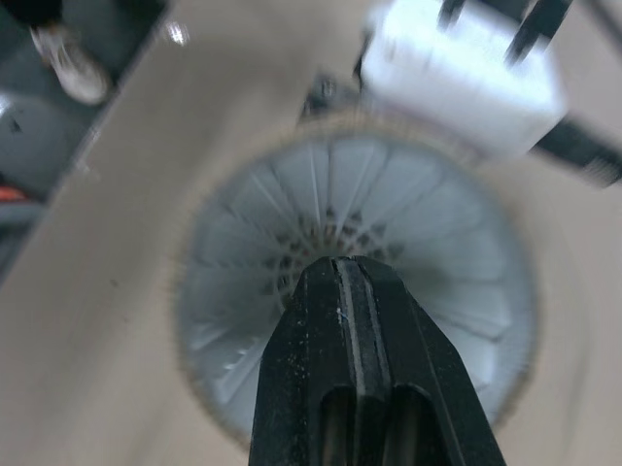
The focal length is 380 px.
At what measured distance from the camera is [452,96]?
101 millimetres

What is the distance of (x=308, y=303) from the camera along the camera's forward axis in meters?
0.07

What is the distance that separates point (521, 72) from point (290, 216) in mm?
75

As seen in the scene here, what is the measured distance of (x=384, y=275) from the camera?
7.7cm

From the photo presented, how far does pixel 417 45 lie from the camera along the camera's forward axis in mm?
98

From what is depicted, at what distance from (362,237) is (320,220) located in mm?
13

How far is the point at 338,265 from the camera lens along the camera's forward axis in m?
0.08

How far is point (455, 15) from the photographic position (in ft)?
0.35

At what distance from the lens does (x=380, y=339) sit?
63mm

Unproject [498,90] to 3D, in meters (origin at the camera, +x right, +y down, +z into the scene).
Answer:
(0.050, -0.038, 0.100)

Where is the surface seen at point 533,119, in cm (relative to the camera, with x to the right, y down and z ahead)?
(6.1, -3.1, 10.3)

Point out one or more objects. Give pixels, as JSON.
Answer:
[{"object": "shuttlecock", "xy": [408, 234]}]

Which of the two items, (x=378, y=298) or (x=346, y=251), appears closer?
(x=378, y=298)

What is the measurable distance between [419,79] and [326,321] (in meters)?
0.07

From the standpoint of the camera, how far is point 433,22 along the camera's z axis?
0.10 meters

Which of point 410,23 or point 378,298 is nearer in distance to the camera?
point 378,298
